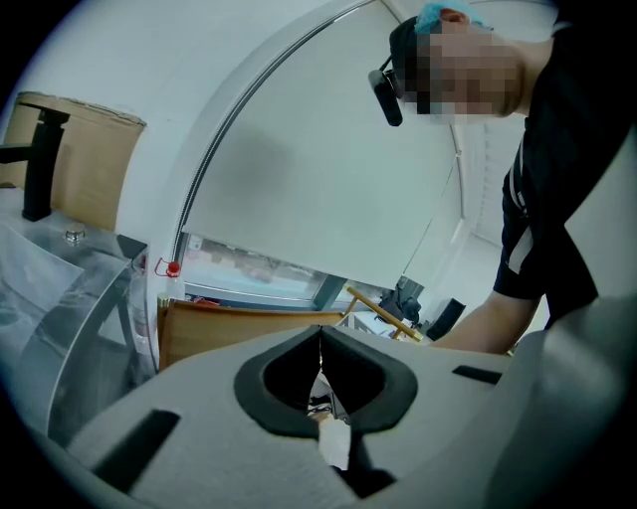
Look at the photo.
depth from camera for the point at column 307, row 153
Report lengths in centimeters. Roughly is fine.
50
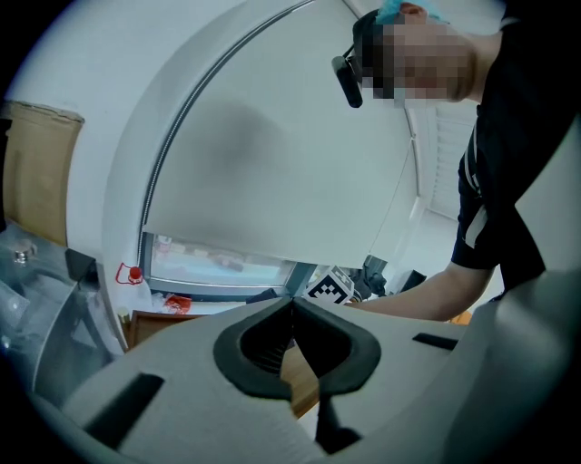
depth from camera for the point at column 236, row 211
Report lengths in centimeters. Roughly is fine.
46
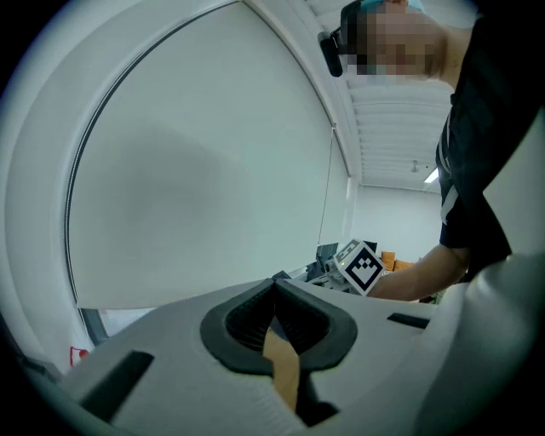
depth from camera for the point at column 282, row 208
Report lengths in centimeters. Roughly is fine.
78
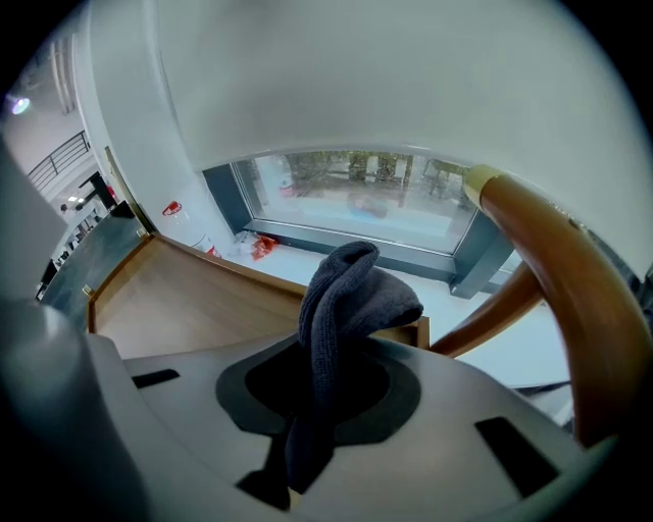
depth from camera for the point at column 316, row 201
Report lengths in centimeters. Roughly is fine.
60
